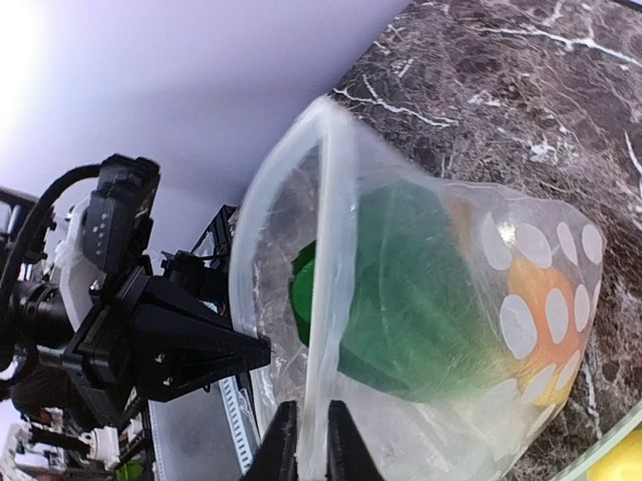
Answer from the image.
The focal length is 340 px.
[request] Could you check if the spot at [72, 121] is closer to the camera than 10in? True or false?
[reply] false
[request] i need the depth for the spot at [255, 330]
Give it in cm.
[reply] Roughly 18.8cm.
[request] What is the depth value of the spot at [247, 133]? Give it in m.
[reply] Roughly 0.645m.
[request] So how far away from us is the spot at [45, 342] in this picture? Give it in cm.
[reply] 15.7cm, roughly.
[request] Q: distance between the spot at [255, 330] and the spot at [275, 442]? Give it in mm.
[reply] I get 121mm.
